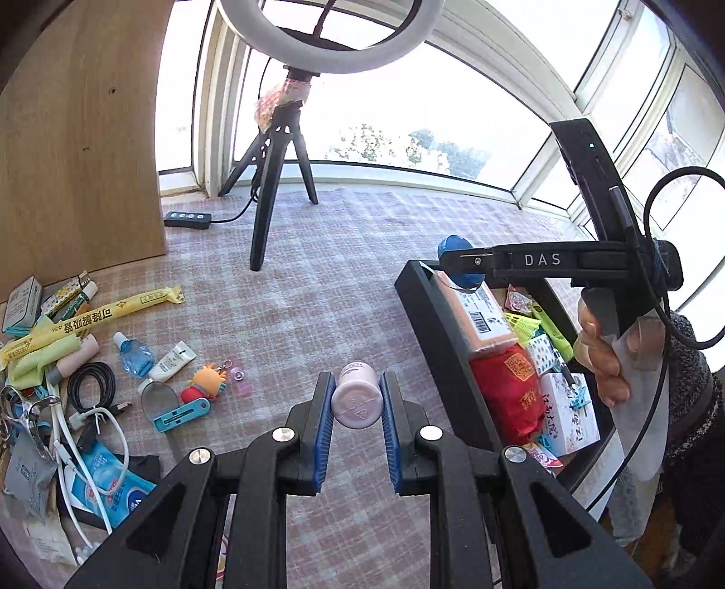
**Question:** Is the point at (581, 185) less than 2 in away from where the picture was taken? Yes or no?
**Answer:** No

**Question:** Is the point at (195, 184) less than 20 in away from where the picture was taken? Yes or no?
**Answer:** Yes

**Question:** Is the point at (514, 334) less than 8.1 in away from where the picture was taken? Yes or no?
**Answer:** No

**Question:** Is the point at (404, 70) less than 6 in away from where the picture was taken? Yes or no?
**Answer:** No

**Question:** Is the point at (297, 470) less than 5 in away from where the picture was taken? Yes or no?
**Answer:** Yes

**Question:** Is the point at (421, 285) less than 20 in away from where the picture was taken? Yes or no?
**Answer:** Yes

